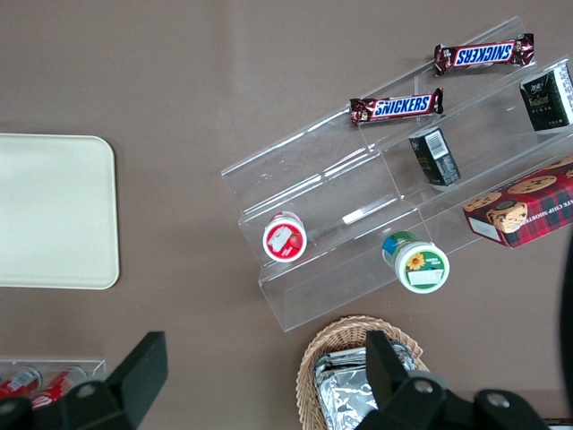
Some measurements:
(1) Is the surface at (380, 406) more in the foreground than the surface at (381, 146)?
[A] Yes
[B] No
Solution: [A] Yes
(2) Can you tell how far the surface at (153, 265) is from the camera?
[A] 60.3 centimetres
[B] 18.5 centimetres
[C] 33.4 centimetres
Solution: [A] 60.3 centimetres
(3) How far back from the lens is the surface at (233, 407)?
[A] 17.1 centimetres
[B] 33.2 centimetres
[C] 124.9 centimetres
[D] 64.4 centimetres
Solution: [D] 64.4 centimetres
